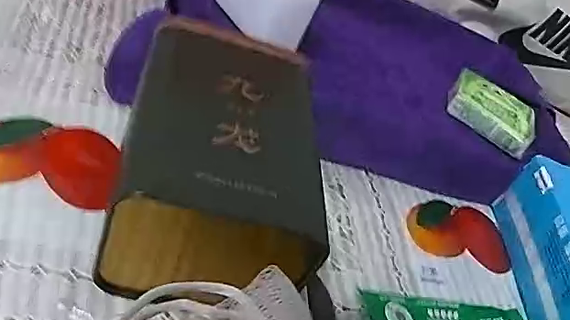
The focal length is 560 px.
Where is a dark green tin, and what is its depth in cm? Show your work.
Position in the image: (223, 138)
Edge pixels: (121, 150), (325, 196)
Size in pixels = √((325 - 121)² + (196 - 150)²) = 209 px
Real size ≈ 7.7 cm
Depth = focal length · real size / size in pixels = 560 · 7.7 / 209 = 20.6 cm
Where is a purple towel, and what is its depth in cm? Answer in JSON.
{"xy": [402, 91], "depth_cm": 41.6}
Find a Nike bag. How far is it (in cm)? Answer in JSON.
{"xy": [547, 10], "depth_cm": 47.7}
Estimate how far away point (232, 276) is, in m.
0.215
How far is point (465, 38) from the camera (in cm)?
49.2
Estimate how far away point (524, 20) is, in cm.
48.4
